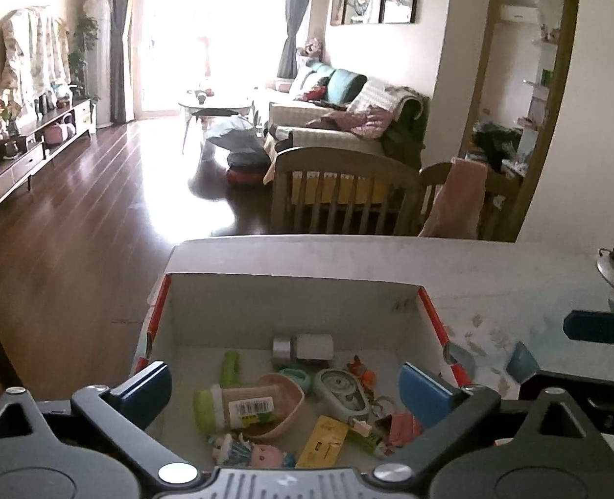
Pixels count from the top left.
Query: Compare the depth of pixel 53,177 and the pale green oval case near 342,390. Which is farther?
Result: Pixel 53,177 is farther.
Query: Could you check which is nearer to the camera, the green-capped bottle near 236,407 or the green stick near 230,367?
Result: The green-capped bottle, by the look of it.
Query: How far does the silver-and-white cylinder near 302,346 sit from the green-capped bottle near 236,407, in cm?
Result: approx 13.3 cm
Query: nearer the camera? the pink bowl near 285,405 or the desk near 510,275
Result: The pink bowl, it seems.
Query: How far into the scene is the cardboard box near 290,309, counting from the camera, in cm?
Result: Roughly 40.3 cm.
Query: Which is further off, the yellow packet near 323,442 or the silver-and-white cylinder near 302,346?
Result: The silver-and-white cylinder is further away.
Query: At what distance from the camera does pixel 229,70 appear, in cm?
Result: Pixel 229,70 sits about 429.3 cm away.
